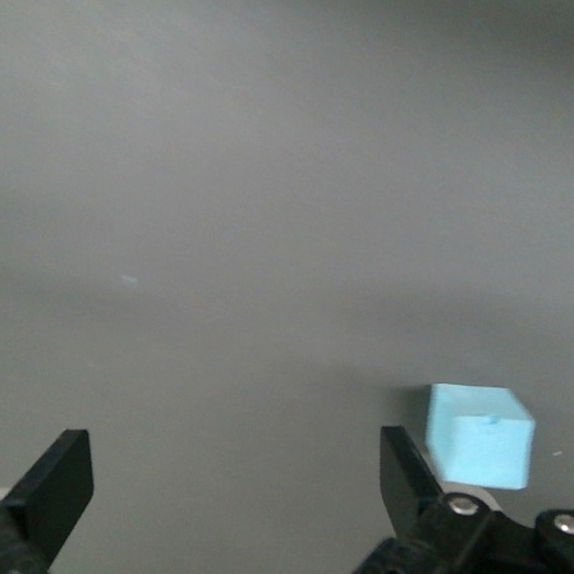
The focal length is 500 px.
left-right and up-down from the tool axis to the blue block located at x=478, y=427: 7 inches right, then 3 inches down.
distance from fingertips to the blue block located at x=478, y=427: 11 inches.
